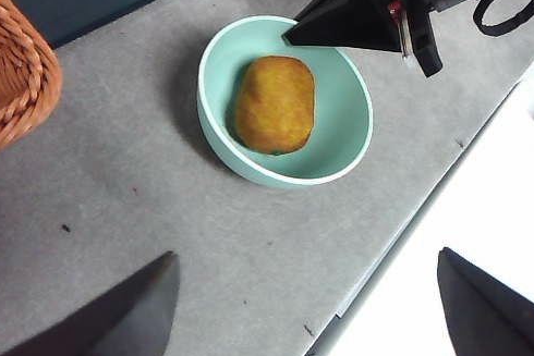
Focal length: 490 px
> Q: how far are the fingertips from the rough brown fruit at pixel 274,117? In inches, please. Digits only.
8.0
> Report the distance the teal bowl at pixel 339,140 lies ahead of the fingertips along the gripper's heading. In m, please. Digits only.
0.221
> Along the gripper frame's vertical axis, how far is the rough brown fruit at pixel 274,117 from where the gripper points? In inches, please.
down by 0.9
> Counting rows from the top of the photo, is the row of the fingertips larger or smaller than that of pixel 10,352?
smaller
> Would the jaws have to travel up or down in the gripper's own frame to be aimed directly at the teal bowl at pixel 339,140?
down
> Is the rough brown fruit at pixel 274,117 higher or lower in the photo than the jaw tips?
higher
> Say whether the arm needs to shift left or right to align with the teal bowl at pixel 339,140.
right
